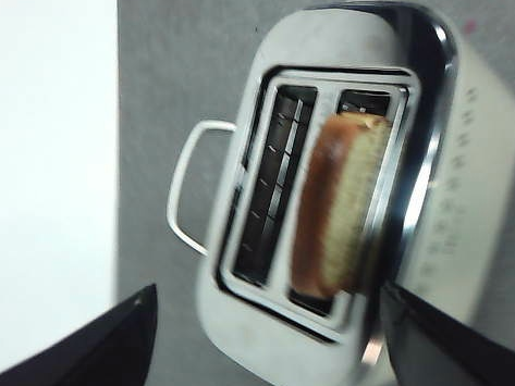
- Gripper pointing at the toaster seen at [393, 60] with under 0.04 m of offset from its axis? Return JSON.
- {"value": false}
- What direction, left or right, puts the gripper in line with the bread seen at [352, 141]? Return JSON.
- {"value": "right"}
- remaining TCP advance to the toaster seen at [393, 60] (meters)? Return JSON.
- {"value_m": 0.201}
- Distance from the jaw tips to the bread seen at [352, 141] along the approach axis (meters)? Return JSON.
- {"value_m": 0.160}
